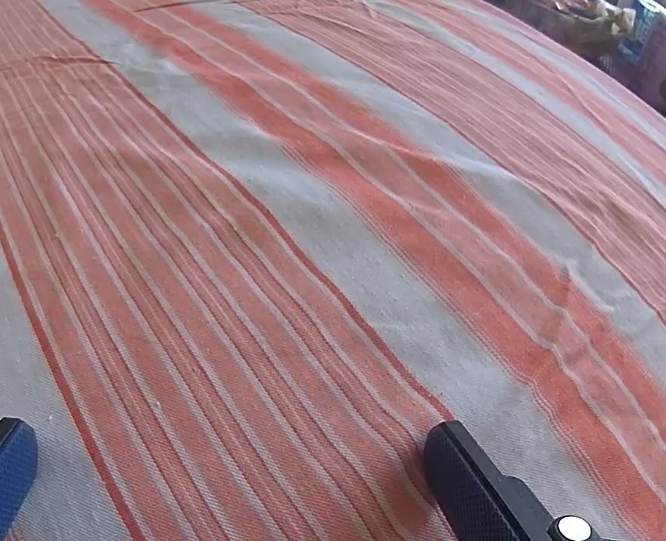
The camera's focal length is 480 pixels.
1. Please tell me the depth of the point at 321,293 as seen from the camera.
About 5.6 inches.
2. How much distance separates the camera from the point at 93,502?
About 3.7 inches.
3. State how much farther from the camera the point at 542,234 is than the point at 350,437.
About 2.4 inches.
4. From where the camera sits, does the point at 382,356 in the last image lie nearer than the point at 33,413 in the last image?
No.
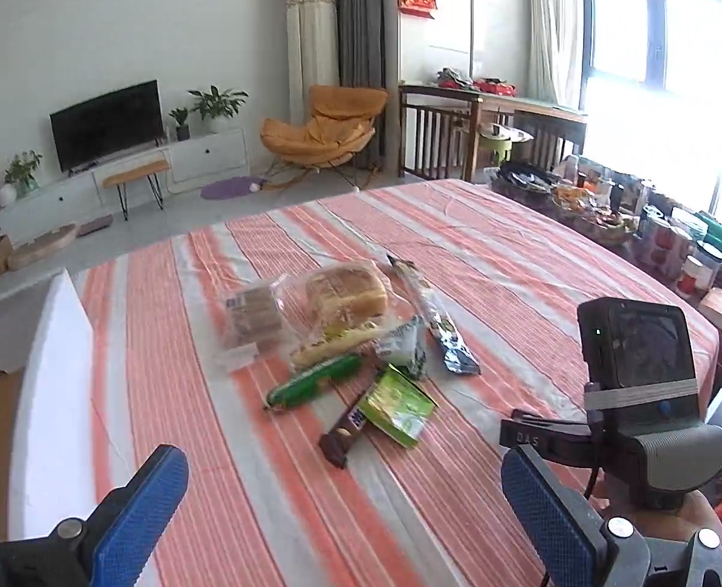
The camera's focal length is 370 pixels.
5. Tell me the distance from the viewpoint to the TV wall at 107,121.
About 82.3 inches.
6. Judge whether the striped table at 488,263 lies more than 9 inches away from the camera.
Yes.
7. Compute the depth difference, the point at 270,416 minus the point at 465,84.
About -76.2 inches.
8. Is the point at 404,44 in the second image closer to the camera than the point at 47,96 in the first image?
No.
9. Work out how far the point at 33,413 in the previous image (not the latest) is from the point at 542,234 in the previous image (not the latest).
About 7.3 inches.
